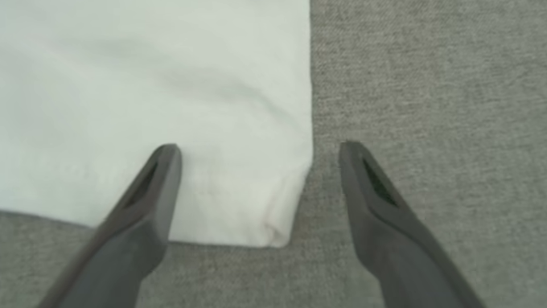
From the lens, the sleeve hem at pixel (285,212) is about 10.2 centimetres away.
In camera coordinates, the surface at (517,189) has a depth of 11.4 centimetres.
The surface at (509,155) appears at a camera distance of 11.6 centimetres.
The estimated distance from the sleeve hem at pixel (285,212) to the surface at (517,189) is 6.5 centimetres.
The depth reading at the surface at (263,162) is 10.5 centimetres.
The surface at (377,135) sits 11.3 centimetres from the camera.
